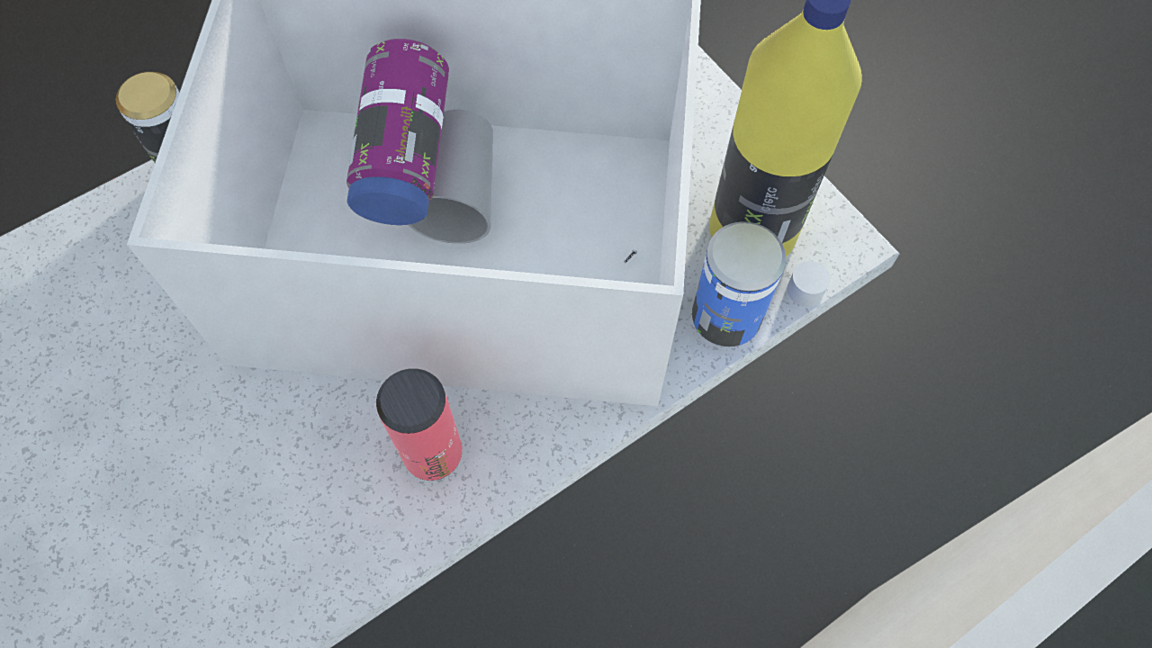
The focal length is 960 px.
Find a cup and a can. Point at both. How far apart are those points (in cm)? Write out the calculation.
Cup: pixel (461, 181), depth ≈ 88.1 cm
Can: pixel (737, 283), depth ≈ 79.1 cm
Offset across the image ≈ 25.7 cm
Depth offset = 88.1 - 79.1 = 9.0 cm
Total distance = √(offset across the image² + depth offset²) = √(25.7² + 9.0²) = 27.2 cm
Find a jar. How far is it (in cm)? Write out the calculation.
Pixel: (397, 132)
Edges: (383, 223), (413, 40)
Size in pixels = √((413 - 383)² + (223 - 40)²) = 185 px
Real size ≈ 16.3 cm
Depth = focal length × real size / size in pixels = 960 × 16.3 / 185 = 84.6 cm
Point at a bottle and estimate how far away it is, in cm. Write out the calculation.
Pixel: (788, 122)
Edges: (737, 107), (841, 134)
Size in pixels = √((841 - 737)² + (134 - 107)²) = 107 px
Real size ≈ 8.4 cm
Depth = focal length × real size / size in pixels = 960 × 8.4 / 107 = 75.4 cm
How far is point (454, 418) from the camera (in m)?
0.867
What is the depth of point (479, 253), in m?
0.938
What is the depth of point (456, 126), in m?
0.913
